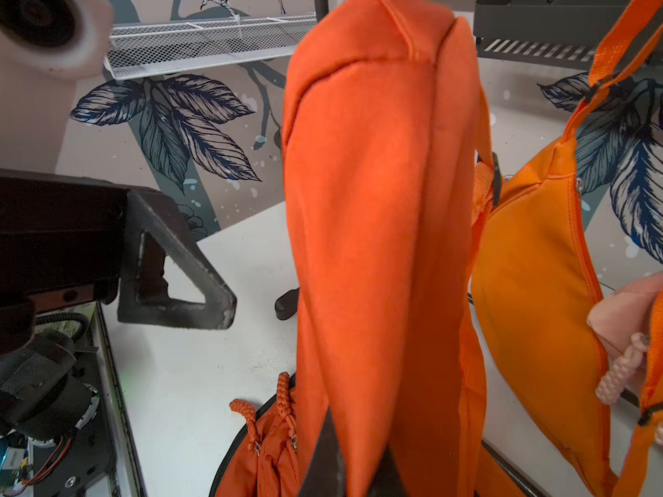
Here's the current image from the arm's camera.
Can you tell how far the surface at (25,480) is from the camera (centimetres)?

35 centimetres, roughly.

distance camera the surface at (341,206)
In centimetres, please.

Depth: 7 centimetres.

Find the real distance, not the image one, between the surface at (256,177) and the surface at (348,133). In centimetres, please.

~74 centimetres

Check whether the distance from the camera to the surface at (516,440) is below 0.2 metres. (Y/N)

N.

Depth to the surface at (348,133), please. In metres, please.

About 0.06 metres from the camera.

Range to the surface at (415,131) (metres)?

Somewhere near 0.06 metres.

